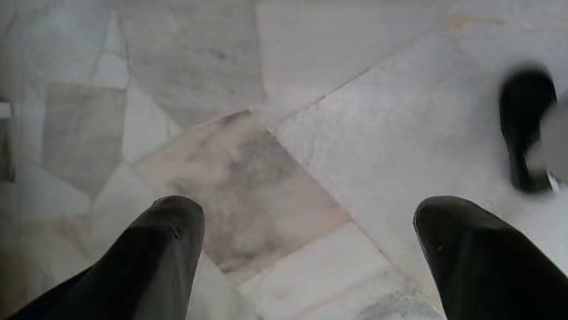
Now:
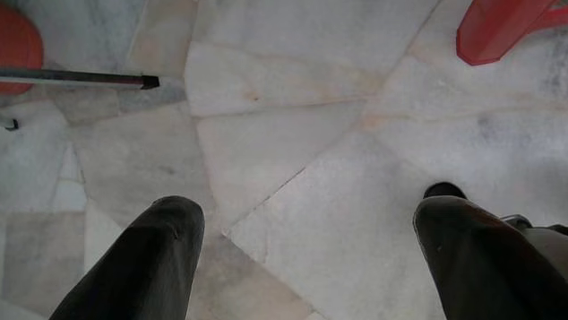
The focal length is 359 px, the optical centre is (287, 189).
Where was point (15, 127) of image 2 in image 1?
out of view
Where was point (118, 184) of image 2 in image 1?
[163, 63]
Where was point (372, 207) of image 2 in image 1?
[435, 122]
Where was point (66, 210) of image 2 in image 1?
[107, 85]
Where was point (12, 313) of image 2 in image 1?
[50, 182]
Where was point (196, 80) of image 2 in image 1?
out of view
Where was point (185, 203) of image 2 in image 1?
on the gripper
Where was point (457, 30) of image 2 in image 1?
out of view
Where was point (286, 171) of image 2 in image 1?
[348, 70]
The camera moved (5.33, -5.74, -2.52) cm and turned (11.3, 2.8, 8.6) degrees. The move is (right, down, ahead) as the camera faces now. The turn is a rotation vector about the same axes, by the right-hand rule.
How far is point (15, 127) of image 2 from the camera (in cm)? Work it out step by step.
Match in image 1: out of view, so can't triangulate
Estimated depth ≈ 86.9 cm
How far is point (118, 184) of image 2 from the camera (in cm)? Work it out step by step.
Match in image 1: (163, 63)
Lens distortion: small
Corrected for the turn = (163, 63) rotated by (-11.3, -2.8, -8.6) degrees = (137, 157)
Shift in y = 157 − 184 = -27 px
Pixels from centre = 157 − 189 = -32 px
Depth = (focal length × move down − pixels from centre × move ahead) ÷ shift = (359 × (-5.74) − (-32) × (-2.52)) ÷ (-27) = (-2060.66 − 80.64) ÷ (-27) = -2141.3 ÷ (-27) = 79.3 cm
